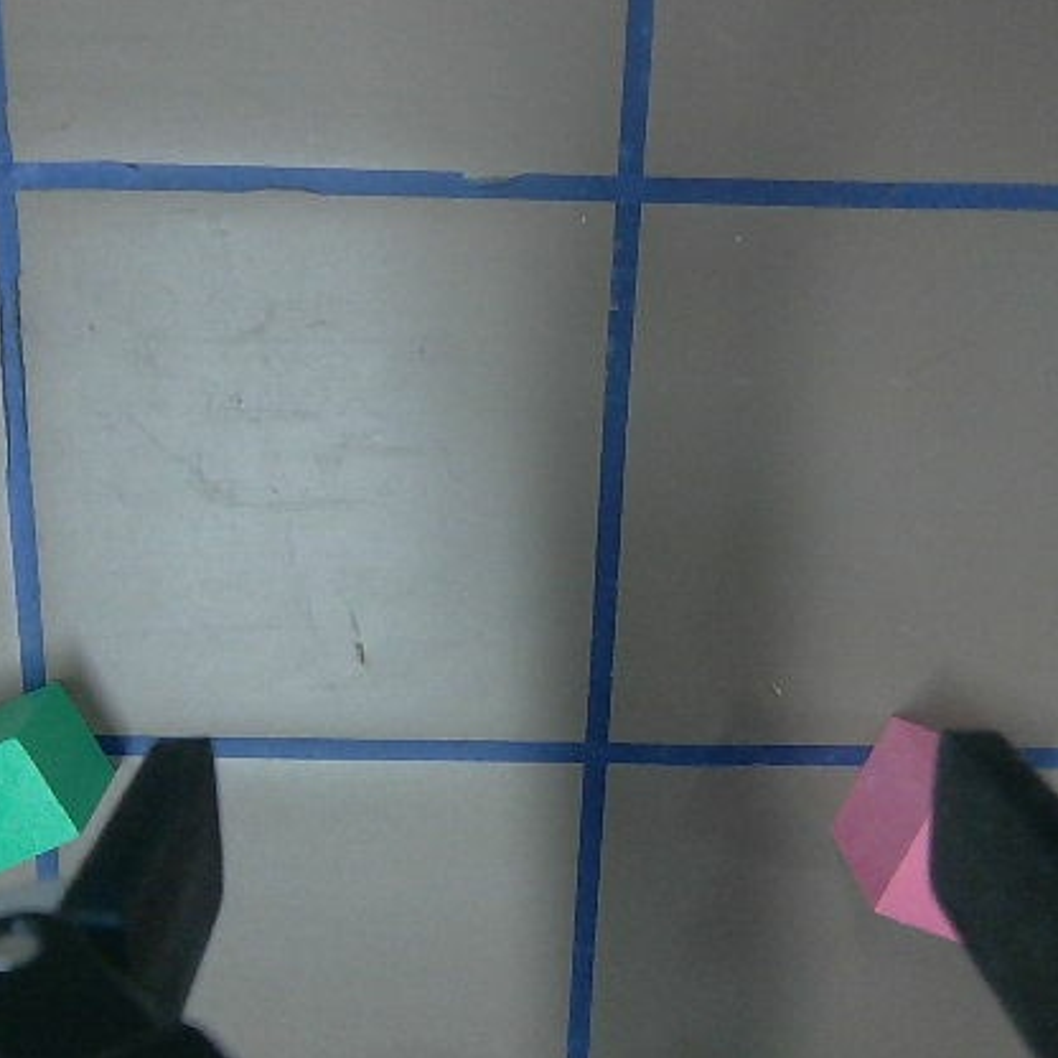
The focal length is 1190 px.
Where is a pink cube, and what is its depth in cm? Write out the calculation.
Position in the image: (883, 822)
Edges: (881, 735), (900, 922)
Apparent size = sqrt((900 - 881)**2 + (922 - 735)**2) = 188 px
Actual size ~ 7.8 cm
Distance from the camera = focal length * actual size / apparent size = 1190 * 7.8 / 188 = 49.4 cm
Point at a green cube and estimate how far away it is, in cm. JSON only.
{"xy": [13, 789], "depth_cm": 45.9}
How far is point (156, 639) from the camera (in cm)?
50.0
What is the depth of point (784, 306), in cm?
46.9
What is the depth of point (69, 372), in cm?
47.1
